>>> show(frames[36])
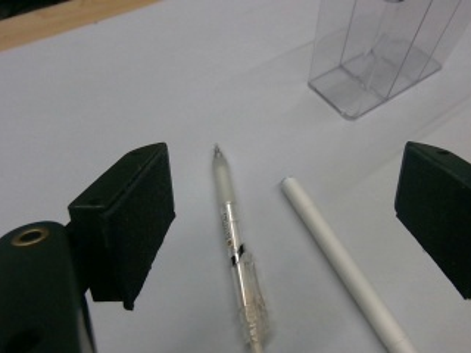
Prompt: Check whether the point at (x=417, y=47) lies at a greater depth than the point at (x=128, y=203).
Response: yes

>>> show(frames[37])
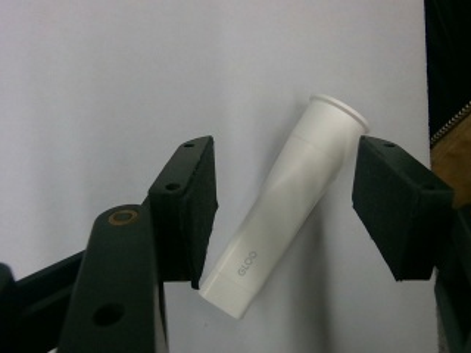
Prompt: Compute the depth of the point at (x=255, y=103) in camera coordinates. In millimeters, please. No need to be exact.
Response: 141 mm

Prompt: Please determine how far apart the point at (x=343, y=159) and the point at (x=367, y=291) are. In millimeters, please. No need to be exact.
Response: 62 mm

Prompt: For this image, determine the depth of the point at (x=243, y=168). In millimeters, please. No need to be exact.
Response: 142 mm

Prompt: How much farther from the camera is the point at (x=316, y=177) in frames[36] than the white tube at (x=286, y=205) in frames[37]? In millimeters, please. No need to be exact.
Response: 116 mm

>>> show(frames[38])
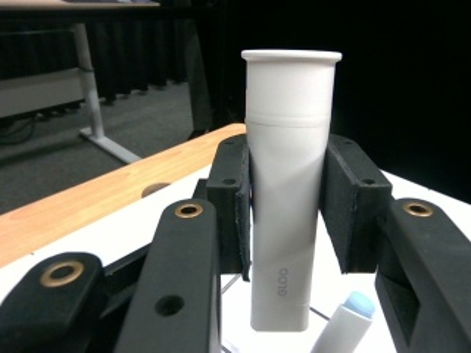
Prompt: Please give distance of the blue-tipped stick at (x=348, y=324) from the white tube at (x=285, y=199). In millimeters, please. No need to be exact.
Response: 49 mm

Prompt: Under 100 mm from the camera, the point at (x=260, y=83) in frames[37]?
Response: no

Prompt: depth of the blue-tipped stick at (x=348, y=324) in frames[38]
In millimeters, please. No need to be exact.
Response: 106 mm

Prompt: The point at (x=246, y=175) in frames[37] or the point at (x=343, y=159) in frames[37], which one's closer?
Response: the point at (x=343, y=159) in frames[37]

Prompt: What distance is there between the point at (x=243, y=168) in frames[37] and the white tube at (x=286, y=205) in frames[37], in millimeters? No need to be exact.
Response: 30 mm

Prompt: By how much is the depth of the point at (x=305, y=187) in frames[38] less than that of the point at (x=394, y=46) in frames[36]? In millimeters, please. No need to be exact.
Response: 112 mm

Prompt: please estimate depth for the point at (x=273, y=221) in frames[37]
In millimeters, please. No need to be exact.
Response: 121 mm

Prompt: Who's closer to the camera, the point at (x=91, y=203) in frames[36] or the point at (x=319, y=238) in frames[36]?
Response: the point at (x=91, y=203) in frames[36]

